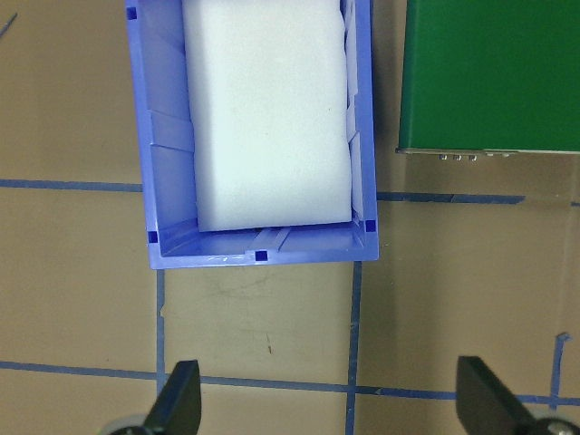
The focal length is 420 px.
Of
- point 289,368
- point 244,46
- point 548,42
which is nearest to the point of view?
point 548,42

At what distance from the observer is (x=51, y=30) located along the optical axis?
0.50m

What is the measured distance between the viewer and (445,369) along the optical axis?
0.50 m

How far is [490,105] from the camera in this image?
0.40 m

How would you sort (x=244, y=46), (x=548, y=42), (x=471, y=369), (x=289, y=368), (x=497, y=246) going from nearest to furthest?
(x=471, y=369), (x=548, y=42), (x=244, y=46), (x=497, y=246), (x=289, y=368)

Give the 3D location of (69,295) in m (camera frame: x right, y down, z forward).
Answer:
(-0.286, 0.099, 0.534)

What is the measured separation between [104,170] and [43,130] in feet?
0.30

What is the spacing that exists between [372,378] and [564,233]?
0.915 ft

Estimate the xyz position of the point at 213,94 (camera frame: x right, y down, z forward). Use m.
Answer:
(-0.087, -0.134, 0.456)

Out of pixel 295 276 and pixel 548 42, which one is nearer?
pixel 548 42

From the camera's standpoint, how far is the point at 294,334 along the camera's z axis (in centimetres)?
51.4

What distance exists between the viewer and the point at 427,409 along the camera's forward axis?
1.674 feet

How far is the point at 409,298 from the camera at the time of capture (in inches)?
19.58

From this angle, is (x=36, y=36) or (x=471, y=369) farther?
(x=36, y=36)

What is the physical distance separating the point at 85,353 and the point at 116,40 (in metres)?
0.39

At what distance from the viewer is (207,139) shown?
0.46 metres

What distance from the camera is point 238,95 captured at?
1.491 feet

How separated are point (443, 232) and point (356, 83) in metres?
0.23

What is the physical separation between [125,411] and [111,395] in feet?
0.09

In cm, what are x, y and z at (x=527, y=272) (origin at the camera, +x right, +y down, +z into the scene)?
(27.0, 6.3, 48.3)

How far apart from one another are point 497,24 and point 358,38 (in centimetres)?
15.3

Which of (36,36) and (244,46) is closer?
(244,46)

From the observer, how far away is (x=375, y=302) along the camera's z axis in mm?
501
